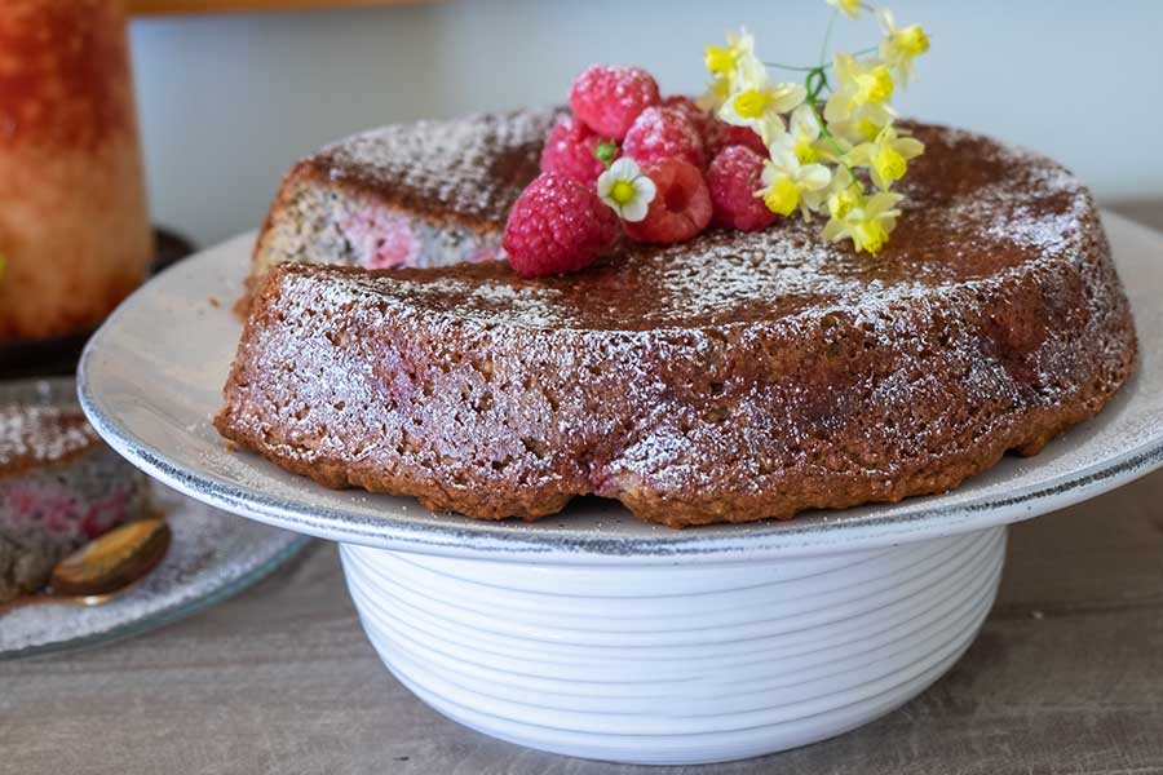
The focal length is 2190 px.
**Planning a pinch grasp on the fresh raspberry at (557, 226): how wide is it?**
2.5 cm

**What would a ruler say the cake at (668, 339) is, lengthwise?**
21.7 cm

**What's the camera's distance to the fresh raspberry at (557, 226)?**
55.6 cm

